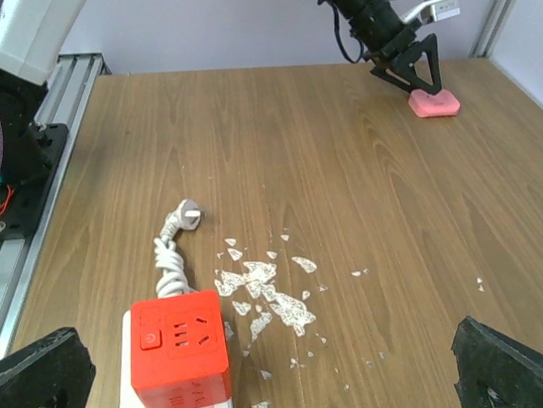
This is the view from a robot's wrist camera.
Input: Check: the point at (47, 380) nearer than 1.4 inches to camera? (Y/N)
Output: N
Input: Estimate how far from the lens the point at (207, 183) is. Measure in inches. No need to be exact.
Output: 19 inches
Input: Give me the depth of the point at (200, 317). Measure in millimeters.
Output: 256 millimeters
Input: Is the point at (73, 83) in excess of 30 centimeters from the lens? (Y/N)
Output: Y
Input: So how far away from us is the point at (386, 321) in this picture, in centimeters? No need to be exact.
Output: 35 centimeters
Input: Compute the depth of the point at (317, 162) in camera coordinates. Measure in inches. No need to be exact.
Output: 20 inches
